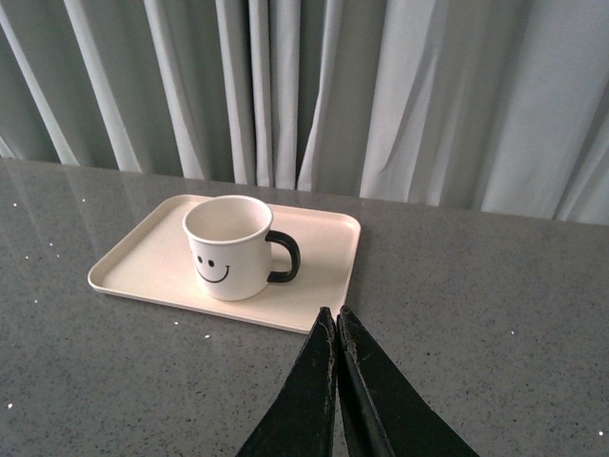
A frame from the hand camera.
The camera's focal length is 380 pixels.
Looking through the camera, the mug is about 454 millimeters away.
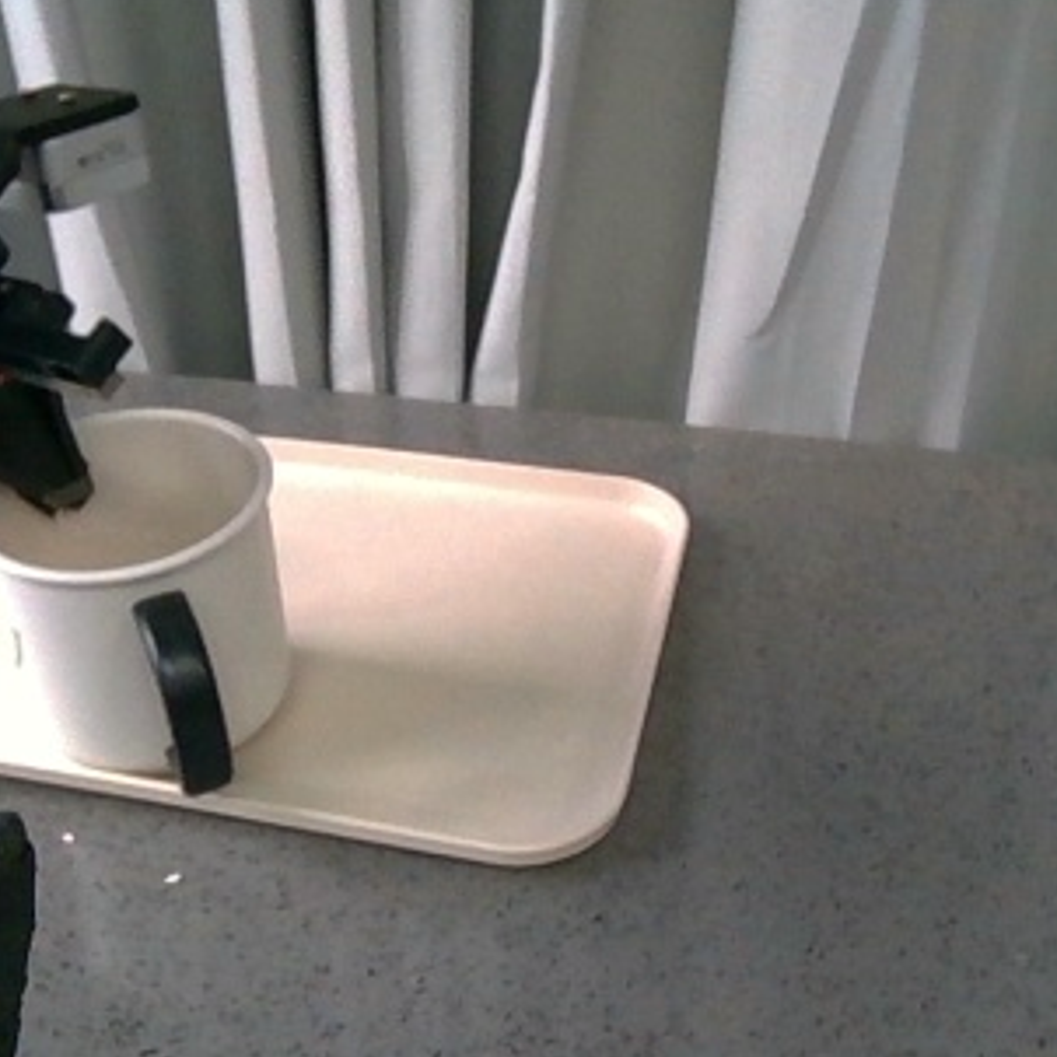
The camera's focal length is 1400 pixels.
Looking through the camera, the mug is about 408 millimeters away.
